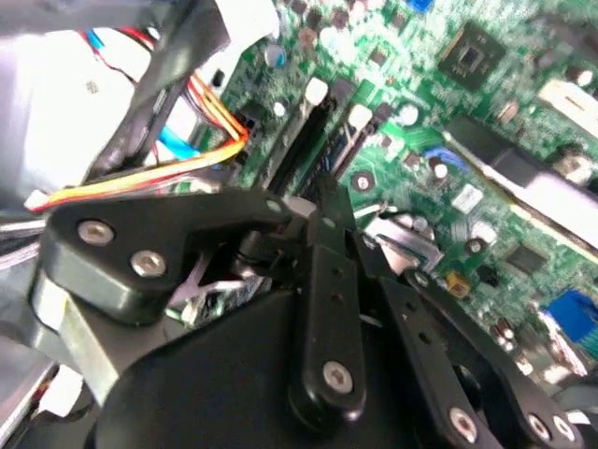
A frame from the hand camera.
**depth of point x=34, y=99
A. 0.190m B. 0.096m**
A. 0.190m

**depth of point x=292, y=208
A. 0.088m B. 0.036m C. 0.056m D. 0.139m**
D. 0.139m

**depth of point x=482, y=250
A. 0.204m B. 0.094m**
A. 0.204m

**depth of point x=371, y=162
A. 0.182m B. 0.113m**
A. 0.182m

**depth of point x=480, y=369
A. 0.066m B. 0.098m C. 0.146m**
B. 0.098m

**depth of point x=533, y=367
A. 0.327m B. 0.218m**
B. 0.218m

